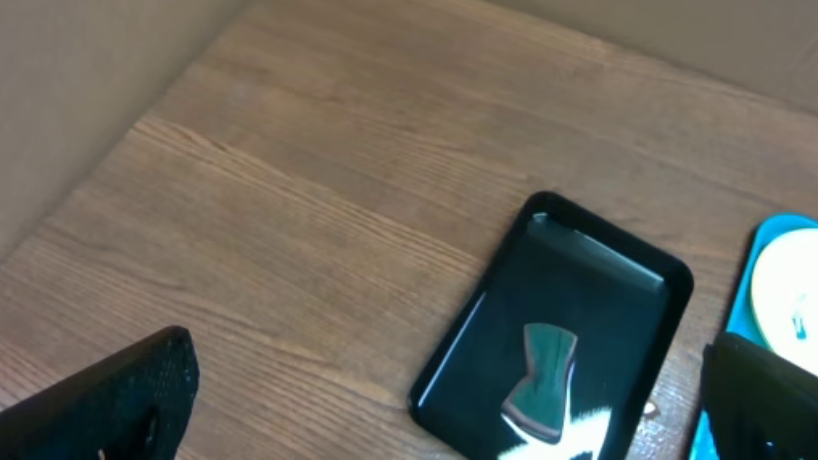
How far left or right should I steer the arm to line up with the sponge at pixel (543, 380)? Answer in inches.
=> Measured left/right from the fingertips, the sponge at pixel (543, 380) sits 3.5in right.
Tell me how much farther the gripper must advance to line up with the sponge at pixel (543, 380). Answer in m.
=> The approach-axis offset between the TCP and the sponge at pixel (543, 380) is 0.289m.
